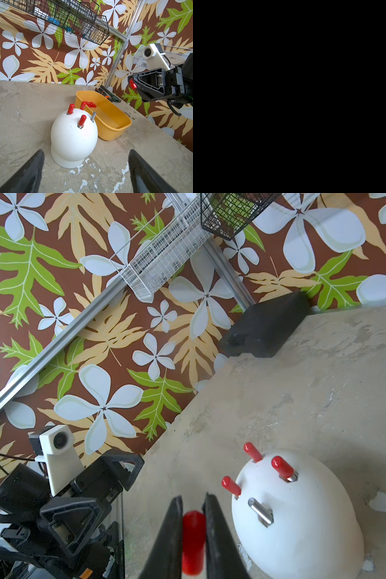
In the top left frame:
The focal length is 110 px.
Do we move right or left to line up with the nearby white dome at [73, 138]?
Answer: left
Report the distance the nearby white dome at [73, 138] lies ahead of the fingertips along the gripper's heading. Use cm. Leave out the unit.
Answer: 9.8
